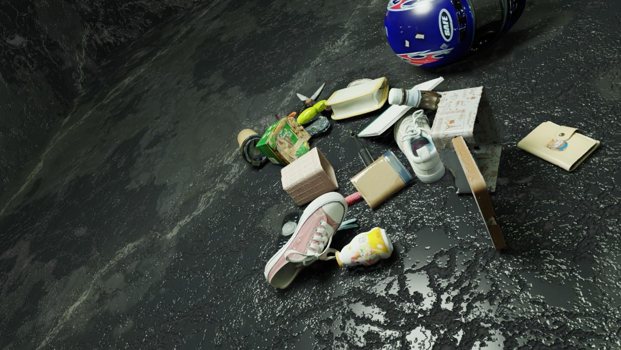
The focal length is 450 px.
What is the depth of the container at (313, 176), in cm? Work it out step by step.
Endpoints: (287, 193), (330, 164)
Actual span ≈ 12.8 cm
Apparent span = √((330 − 287)² + (193 − 164)²) = 52 px
Depth = focal length × actual span / apparent span = 450 × 12.8 / 52 = 110.8 cm
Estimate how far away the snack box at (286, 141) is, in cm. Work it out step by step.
Endpoints: (268, 159), (302, 126)
Actual span ≈ 13.2 cm
Apparent span = √((302 − 268)² + (159 − 126)²) = 47 px
Depth = focal length × actual span / apparent span = 450 × 13.2 / 47 = 126.4 cm
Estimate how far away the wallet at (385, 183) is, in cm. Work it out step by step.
Endpoints: (360, 195), (402, 164)
Actual span ≈ 11.4 cm
Apparent span = √((402 − 360)² + (195 − 164)²) = 52 px
Depth = focal length × actual span / apparent span = 450 × 11.4 / 52 = 98.7 cm
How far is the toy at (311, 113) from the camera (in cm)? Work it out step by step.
Endpoints: (297, 123), (326, 100)
Actual span ≈ 10.3 cm
Apparent span = √((326 − 297)² + (123 − 100)²) = 37 px
Depth = focal length × actual span / apparent span = 450 × 10.3 / 37 = 125.3 cm
